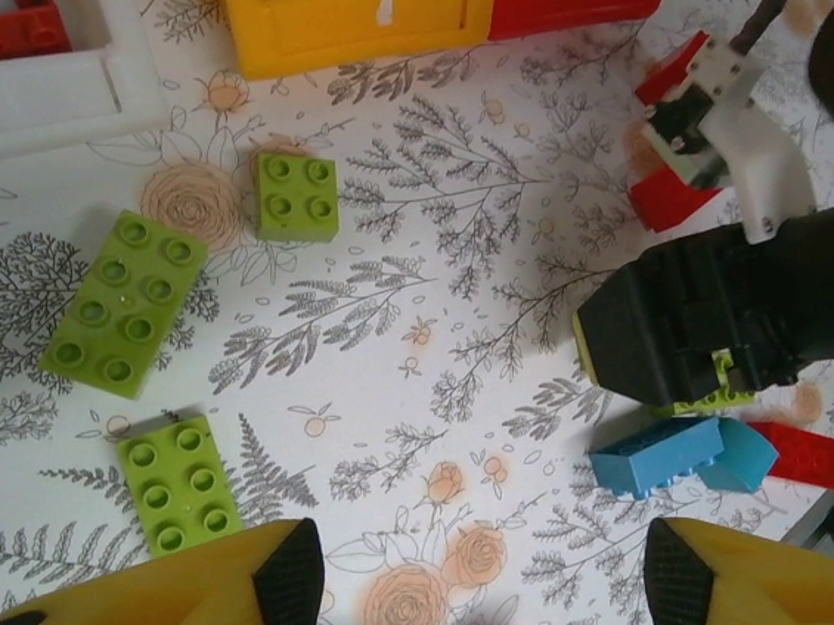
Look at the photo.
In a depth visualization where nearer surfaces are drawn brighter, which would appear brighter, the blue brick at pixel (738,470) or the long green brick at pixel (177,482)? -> the long green brick
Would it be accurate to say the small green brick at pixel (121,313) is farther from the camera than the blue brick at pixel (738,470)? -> no
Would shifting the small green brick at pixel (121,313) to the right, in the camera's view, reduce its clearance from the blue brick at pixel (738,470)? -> yes
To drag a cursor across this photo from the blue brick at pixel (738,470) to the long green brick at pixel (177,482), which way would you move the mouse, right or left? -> left
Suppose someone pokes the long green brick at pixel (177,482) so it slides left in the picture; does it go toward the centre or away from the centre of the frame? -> away from the centre
